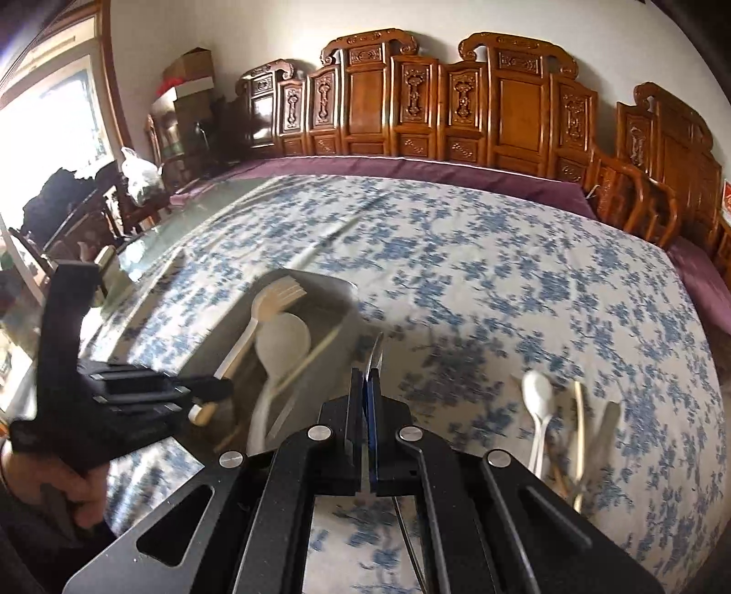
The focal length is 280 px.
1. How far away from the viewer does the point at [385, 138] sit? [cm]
112 cm.
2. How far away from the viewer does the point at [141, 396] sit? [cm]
13 cm.
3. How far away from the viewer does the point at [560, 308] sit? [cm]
28 cm.
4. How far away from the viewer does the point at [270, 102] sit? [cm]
127 cm.
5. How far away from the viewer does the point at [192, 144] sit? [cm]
134 cm.
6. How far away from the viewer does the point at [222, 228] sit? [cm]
53 cm.
